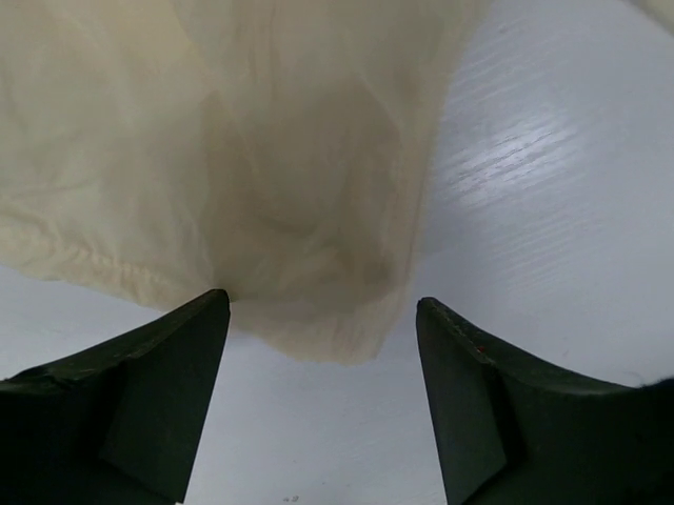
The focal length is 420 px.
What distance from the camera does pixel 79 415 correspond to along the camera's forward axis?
0.216 feet

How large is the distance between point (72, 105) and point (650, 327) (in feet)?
0.876

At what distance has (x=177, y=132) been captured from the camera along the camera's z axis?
136 millimetres

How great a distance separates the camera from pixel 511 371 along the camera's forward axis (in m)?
0.079

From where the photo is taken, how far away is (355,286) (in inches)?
6.74

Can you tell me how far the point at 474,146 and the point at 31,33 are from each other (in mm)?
146

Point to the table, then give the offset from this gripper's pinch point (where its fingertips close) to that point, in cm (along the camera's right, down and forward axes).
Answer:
(527, 178), offset (8.0, -4.7, 1.1)

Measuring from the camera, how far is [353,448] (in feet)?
0.715

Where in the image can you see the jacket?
(211,158)

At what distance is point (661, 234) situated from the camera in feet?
0.595

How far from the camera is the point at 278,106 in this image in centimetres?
13.6

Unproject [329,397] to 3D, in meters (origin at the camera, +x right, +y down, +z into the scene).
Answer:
(-0.004, 0.068, 0.199)

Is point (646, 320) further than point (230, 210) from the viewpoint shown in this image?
Yes

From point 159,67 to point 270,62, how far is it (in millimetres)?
34

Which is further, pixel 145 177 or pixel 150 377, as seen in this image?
pixel 145 177

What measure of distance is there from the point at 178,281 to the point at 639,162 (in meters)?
0.189

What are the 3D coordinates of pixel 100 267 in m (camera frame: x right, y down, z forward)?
(-0.089, 0.004, 0.155)

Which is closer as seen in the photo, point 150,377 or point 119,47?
point 150,377

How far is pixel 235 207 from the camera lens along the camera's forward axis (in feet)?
0.493
